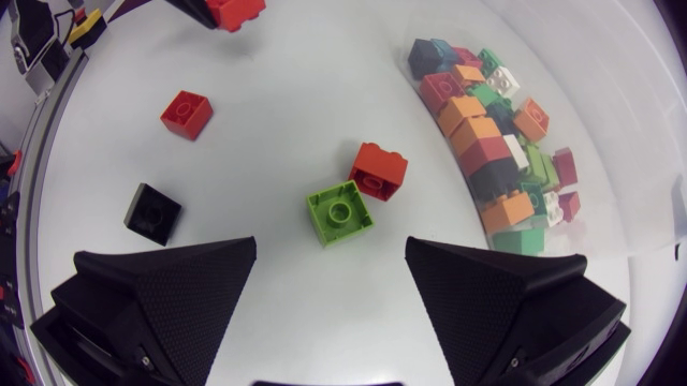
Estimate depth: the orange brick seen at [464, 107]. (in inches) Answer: 6.4
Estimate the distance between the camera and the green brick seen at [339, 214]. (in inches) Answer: 5.9
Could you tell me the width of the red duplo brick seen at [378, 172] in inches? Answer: 1.2
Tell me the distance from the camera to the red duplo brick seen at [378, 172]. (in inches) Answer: 5.7
